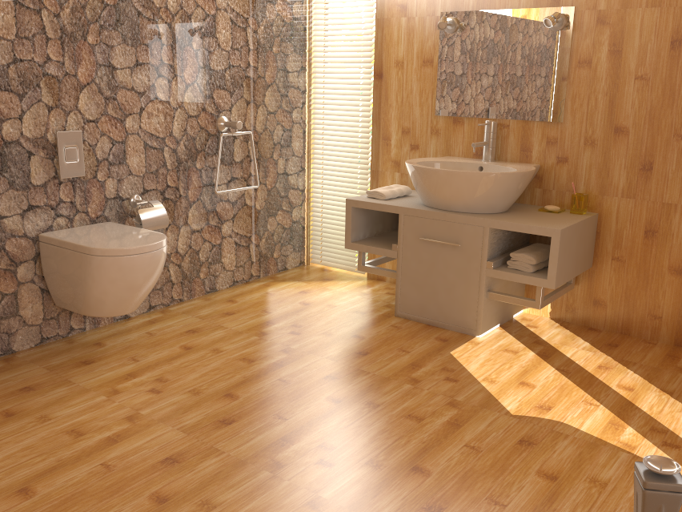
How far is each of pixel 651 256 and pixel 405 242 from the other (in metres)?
1.14

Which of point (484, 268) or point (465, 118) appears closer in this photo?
point (484, 268)

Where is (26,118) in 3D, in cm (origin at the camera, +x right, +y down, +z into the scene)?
(-129, -56, 290)

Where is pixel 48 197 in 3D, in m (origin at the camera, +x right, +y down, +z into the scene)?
(-1.26, -0.25, 3.03)

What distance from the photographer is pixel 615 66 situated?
10.7ft

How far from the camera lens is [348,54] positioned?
4.12 meters

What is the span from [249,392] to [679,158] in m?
2.13

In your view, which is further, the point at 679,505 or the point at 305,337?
the point at 305,337

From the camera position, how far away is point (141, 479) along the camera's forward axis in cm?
212

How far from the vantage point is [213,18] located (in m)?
3.61

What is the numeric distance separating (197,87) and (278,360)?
1484 millimetres

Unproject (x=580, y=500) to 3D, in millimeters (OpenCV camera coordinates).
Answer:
(702, 715, 2074)

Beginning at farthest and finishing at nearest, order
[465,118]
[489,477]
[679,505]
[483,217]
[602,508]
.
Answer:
[465,118]
[483,217]
[489,477]
[602,508]
[679,505]

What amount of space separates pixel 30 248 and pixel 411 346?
172 cm

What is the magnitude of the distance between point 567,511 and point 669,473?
73 centimetres

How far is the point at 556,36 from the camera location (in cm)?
339

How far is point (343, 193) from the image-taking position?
4331 millimetres

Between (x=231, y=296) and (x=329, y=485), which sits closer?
(x=329, y=485)

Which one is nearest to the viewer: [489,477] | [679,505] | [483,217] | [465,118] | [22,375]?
[679,505]

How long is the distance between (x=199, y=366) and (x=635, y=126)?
221 cm

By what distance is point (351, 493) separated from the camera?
2074 millimetres

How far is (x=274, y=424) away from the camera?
97.7 inches

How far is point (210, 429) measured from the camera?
2436 millimetres
